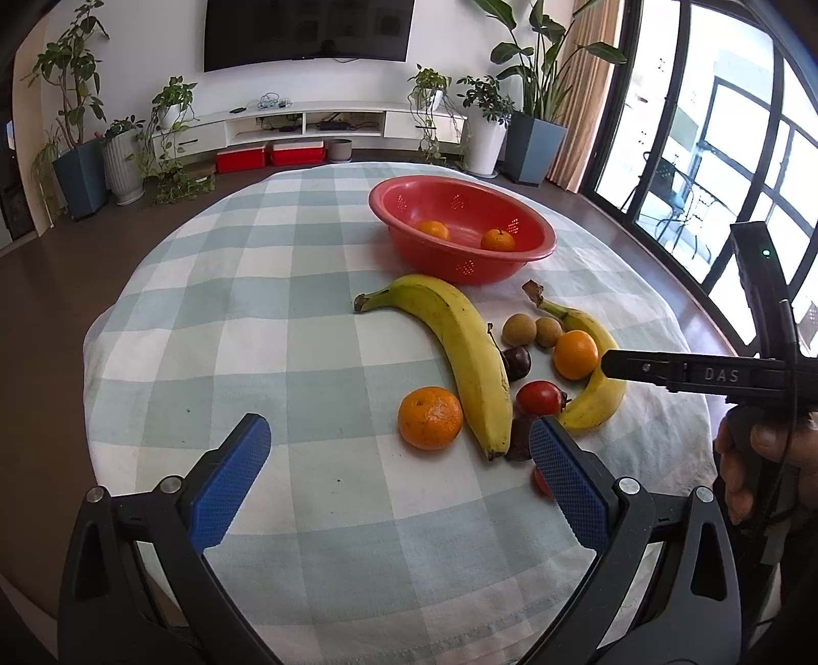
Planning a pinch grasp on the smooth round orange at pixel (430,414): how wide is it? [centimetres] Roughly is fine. About 4 centimetres across.
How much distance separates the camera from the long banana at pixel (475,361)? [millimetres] About 197 millimetres from the camera.
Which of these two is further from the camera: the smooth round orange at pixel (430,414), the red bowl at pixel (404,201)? The red bowl is farther.
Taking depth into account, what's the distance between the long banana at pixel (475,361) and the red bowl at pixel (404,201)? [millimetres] 238 millimetres
